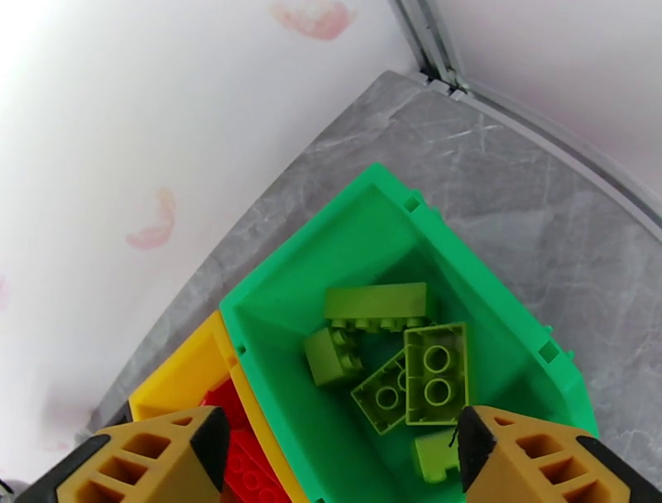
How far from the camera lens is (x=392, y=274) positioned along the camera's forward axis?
0.761 ft

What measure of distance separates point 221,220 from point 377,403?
0.223 metres

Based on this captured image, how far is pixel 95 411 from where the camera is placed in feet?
1.194

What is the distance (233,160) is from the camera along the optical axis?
0.953 ft

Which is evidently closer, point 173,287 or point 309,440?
point 309,440

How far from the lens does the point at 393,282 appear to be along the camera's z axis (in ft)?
0.754

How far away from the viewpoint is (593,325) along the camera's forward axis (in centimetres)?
15.9

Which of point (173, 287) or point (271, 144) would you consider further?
point (173, 287)

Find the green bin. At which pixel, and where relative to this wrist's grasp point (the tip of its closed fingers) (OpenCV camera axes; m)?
(357, 222), offset (0.007, -0.065, 0.097)

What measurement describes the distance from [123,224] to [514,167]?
319 mm

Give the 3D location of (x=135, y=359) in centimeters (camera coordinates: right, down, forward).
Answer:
(-24.3, 12.6, 34.7)

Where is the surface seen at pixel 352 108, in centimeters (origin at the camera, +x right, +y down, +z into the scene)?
(1.3, -13.8, 31.4)

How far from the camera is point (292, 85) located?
274mm

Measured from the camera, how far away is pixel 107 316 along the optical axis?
1.000 ft

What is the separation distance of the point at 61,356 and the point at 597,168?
58.0cm

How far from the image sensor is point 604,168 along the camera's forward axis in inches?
8.75

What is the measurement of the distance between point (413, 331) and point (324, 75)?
9.12 inches
